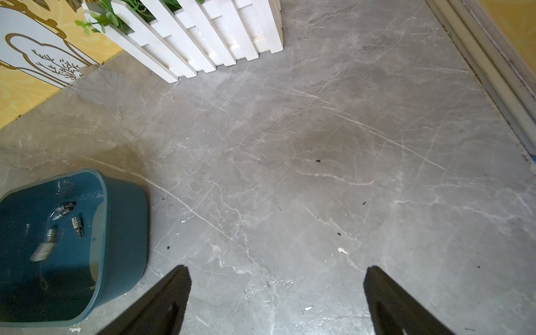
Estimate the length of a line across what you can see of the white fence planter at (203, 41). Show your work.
Real size ~ 21.9 cm
Endpoints: (113, 41), (282, 41)
Size in pixels = 282 - 113 = 169 px
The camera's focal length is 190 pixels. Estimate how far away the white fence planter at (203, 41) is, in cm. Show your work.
Distance = focal length * real size / size in pixels = 190 * 21.9 / 169 = 24.6 cm
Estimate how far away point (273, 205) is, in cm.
23.3
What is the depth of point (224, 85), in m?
0.291
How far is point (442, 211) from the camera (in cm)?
18.5
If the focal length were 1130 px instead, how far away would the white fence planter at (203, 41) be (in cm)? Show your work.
Distance = focal length * real size / size in pixels = 1130 * 21.9 / 169 = 146.4 cm
